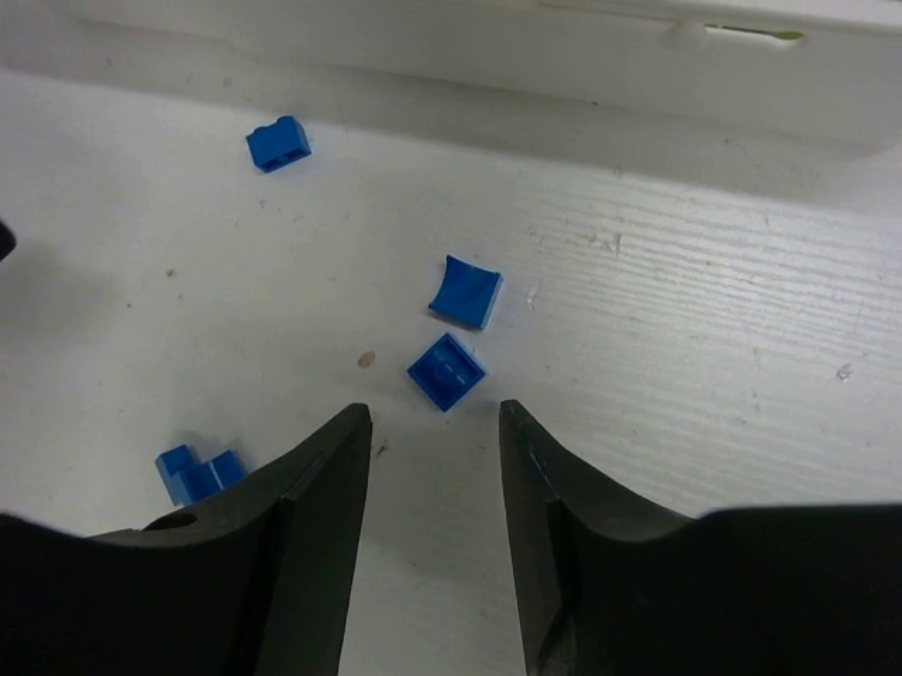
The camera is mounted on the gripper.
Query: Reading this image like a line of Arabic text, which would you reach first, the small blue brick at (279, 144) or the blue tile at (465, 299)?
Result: The blue tile
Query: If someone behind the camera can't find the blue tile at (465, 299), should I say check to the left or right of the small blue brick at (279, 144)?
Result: Right
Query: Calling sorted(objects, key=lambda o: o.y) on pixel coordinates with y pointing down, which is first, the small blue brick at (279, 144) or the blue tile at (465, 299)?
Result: The small blue brick
